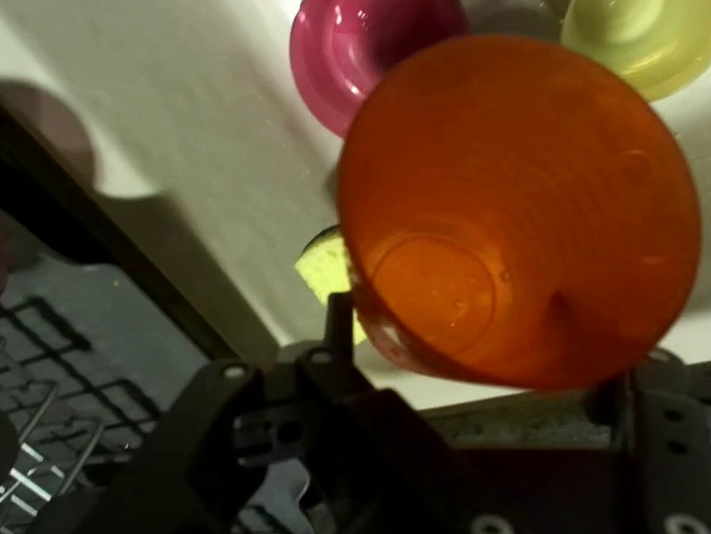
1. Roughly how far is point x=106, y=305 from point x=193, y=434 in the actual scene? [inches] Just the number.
7.2
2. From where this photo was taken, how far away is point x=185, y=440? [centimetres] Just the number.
9.4
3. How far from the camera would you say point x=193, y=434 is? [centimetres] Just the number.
9.6
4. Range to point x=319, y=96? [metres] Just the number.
0.382
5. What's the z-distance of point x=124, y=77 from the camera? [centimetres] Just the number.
29.1
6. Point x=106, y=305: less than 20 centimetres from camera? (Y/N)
N
